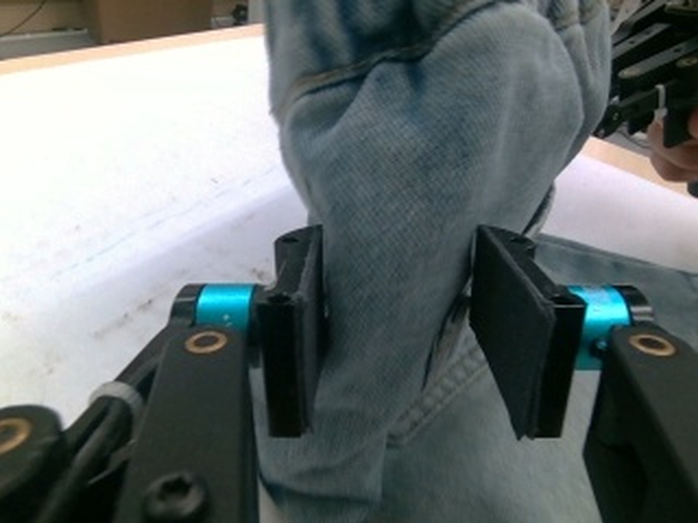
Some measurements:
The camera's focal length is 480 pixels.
(1) In terms of depth, which comes first from the camera: the spot at pixel x=103, y=181 or the spot at pixel x=500, y=497?
A. the spot at pixel x=103, y=181
B. the spot at pixel x=500, y=497
Solution: B
(2) In terms of depth, which comes first from the camera: the spot at pixel x=550, y=297 or the spot at pixel x=171, y=149?
A. the spot at pixel x=550, y=297
B. the spot at pixel x=171, y=149
Solution: A
(3) In terms of depth, which comes first from the camera: the spot at pixel x=77, y=312 or the spot at pixel x=66, y=44?
A. the spot at pixel x=66, y=44
B. the spot at pixel x=77, y=312
Solution: B
